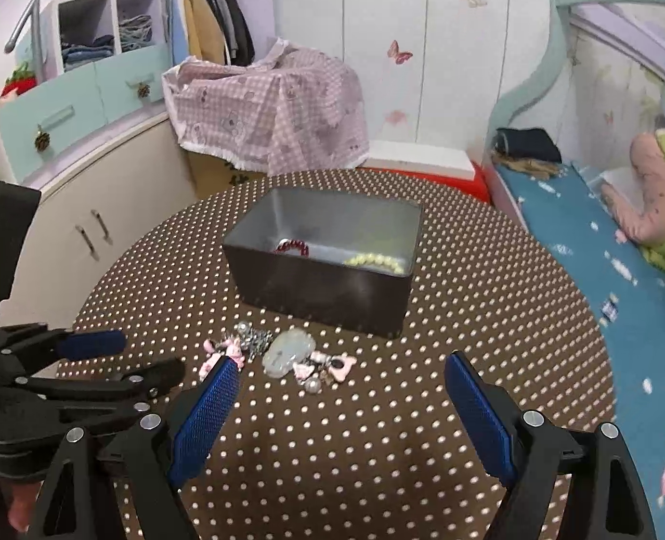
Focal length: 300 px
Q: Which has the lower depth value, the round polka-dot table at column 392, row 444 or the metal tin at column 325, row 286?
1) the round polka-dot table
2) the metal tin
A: 1
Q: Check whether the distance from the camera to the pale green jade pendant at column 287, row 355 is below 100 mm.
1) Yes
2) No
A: 2
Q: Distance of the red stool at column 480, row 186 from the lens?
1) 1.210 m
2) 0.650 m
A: 1
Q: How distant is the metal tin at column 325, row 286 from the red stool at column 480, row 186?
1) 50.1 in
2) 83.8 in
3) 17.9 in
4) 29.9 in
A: 1
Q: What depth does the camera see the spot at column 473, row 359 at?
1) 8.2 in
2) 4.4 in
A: 1
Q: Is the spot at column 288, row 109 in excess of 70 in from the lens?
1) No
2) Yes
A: 1
